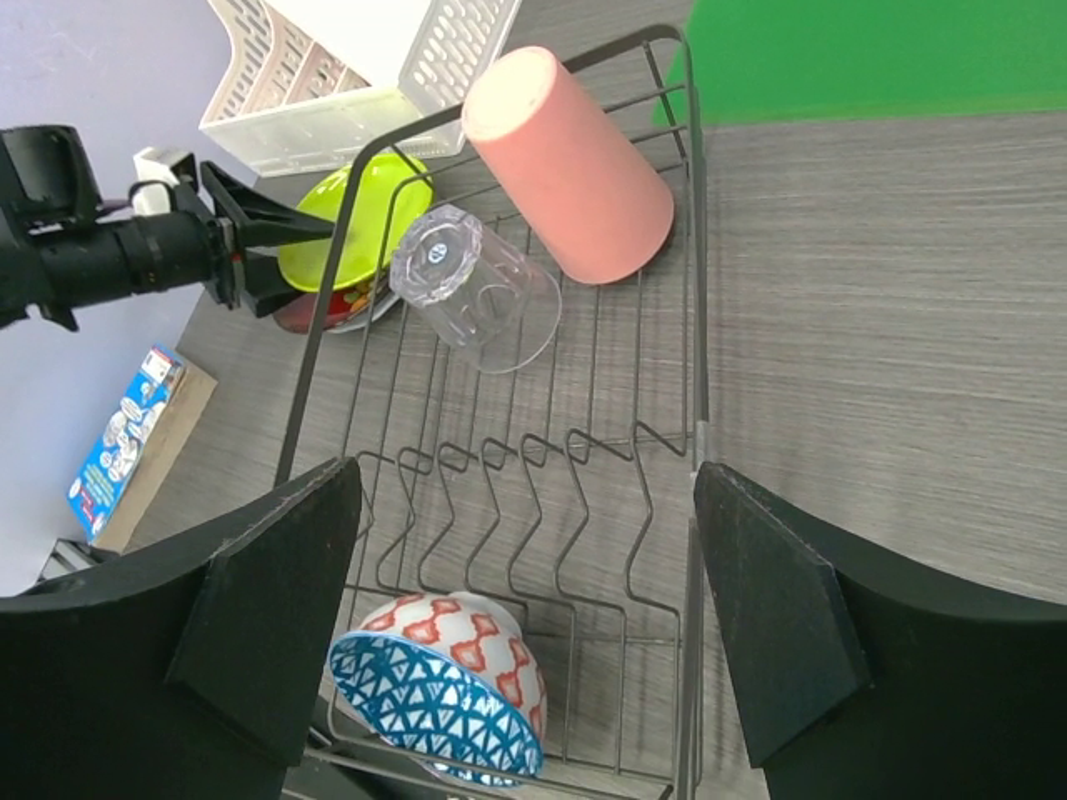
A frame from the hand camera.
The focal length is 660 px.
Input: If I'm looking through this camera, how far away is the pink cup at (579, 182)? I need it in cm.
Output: The pink cup at (579, 182) sits about 35.3 cm away.
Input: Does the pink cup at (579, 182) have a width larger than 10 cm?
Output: No.
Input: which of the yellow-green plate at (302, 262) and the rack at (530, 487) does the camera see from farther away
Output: My answer is the yellow-green plate.
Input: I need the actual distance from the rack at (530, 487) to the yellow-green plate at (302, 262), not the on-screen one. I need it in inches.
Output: About 10.7 in, straight-line.
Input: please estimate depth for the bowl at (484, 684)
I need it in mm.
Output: Its depth is about 275 mm.
